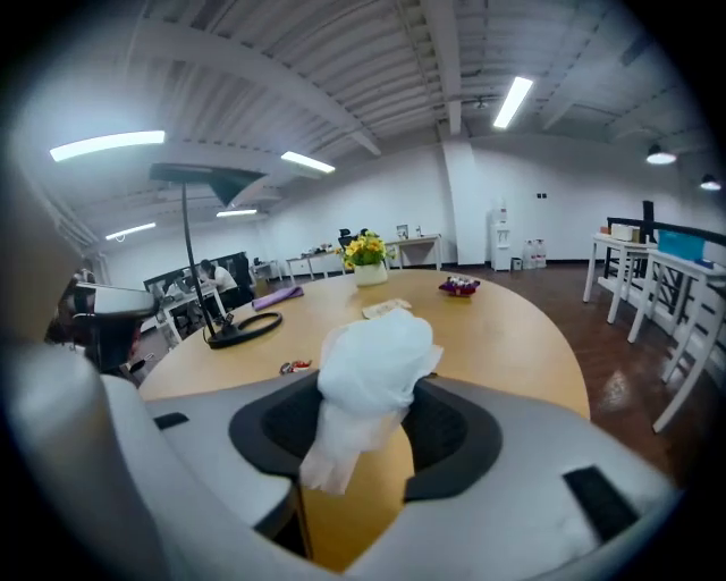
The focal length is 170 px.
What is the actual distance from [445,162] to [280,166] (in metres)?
3.29

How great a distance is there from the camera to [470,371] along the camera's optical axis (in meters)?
0.18

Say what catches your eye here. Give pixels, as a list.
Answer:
- tissue (374, 360)

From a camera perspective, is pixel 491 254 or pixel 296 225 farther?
pixel 296 225

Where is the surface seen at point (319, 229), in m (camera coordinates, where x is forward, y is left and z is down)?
(4.479, 1.229, -1.587)

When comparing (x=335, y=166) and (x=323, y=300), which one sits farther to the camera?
(x=335, y=166)

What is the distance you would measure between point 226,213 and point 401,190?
4507 mm

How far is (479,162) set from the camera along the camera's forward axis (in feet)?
8.00

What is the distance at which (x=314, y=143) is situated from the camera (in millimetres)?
2653

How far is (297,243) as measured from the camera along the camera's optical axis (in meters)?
4.96

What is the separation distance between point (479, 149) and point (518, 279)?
8.214ft

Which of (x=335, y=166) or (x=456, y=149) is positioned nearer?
(x=456, y=149)

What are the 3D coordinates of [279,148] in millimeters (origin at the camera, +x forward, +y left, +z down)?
(2487, 1582, -2613)

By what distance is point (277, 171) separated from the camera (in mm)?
3426

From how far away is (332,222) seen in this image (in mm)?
4238

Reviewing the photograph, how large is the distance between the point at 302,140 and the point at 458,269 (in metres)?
3.85

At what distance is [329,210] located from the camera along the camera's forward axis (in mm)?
4152

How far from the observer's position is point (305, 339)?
33.1cm
